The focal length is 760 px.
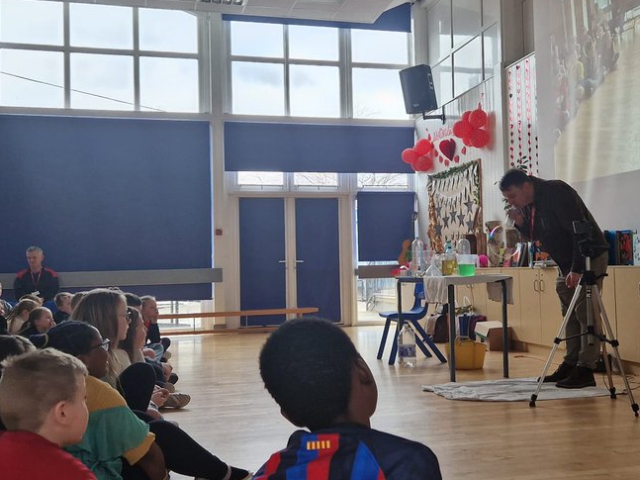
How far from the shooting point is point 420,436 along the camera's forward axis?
12.5 feet

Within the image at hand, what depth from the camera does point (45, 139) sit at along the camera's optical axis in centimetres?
1017

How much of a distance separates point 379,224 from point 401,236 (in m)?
0.37

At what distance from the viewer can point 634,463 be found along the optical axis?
310 cm

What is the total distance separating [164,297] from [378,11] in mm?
4745

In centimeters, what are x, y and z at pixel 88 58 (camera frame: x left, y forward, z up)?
(310, 1037, 244)

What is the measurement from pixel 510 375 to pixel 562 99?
8.94 feet

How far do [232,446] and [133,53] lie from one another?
7907 millimetres

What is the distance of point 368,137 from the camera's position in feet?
36.6

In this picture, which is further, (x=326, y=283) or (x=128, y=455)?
(x=326, y=283)

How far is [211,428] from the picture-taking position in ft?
13.9

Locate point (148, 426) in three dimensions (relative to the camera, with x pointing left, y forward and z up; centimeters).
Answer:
(65, 295, -71)

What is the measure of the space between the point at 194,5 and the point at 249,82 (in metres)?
1.95

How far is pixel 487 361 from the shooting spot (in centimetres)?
673

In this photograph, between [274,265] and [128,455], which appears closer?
[128,455]

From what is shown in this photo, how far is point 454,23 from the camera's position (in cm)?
984

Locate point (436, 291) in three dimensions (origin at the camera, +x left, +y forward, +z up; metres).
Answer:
(-0.92, 5.92, -0.40)

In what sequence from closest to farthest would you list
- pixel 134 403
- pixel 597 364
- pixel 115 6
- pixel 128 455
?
pixel 128 455
pixel 134 403
pixel 597 364
pixel 115 6

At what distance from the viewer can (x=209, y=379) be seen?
6202 millimetres

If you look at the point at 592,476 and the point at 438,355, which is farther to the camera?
the point at 438,355

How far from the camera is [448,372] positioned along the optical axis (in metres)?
6.10

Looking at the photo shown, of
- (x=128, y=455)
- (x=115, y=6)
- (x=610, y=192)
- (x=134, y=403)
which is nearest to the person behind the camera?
(x=128, y=455)

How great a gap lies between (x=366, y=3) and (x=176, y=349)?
4666 millimetres
